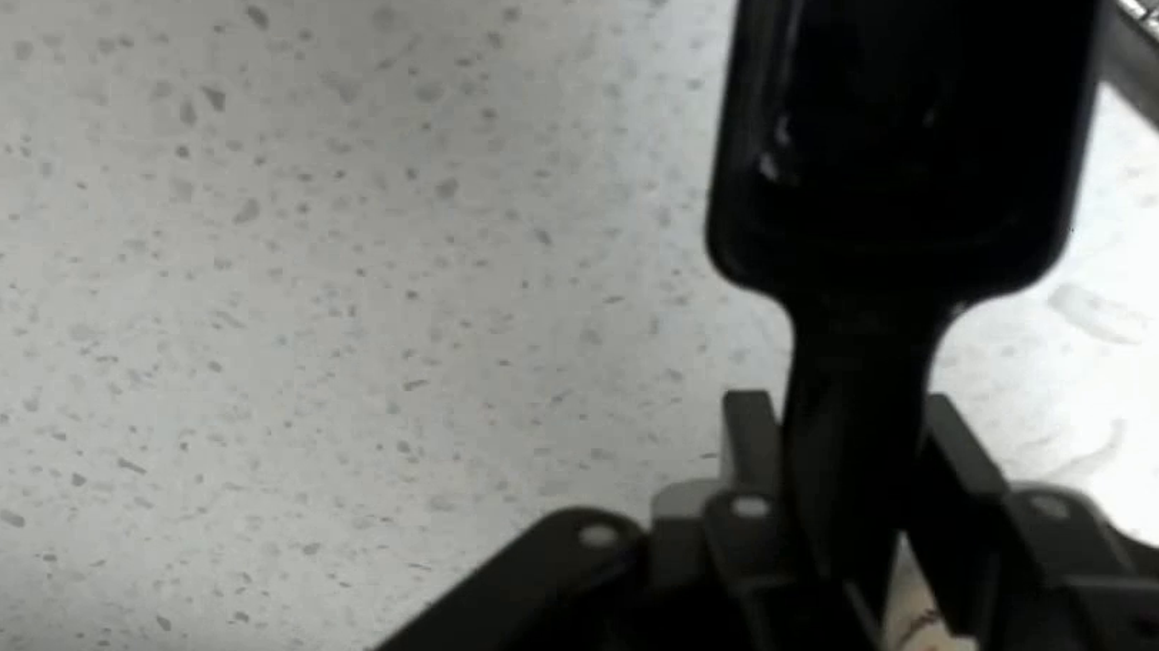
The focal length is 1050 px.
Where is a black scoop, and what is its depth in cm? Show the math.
Position in the image: (921, 69)
Opposite edges: (713, 176), (1065, 235)
Size in pixels = √((1065 − 713)² + (235 − 176)²) = 357 px
Physical size ≈ 4.4 cm
Depth = focal length × physical size / size in pixels = 1050 × 4.4 / 357 = 12.9 cm
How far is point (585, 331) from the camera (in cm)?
21.0
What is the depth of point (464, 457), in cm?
22.7
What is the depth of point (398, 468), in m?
0.229
